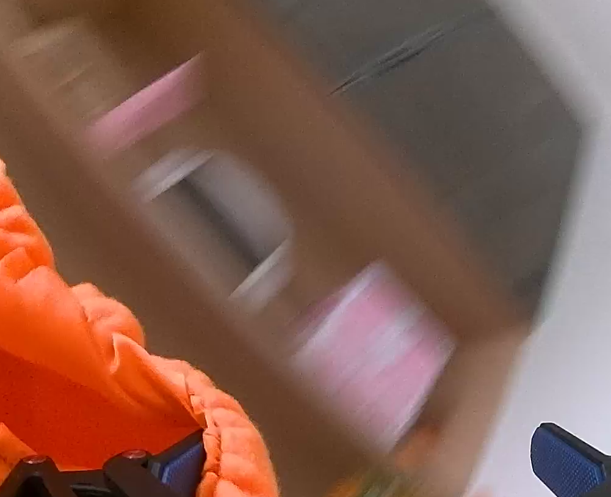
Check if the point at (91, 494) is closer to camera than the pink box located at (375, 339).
yep
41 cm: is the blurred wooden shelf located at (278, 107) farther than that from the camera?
yep
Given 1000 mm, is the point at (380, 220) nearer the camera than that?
yep
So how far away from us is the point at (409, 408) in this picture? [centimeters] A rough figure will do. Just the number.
50
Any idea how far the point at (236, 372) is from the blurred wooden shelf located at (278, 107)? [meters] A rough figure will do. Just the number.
0.39
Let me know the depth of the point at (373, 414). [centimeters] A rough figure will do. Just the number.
48
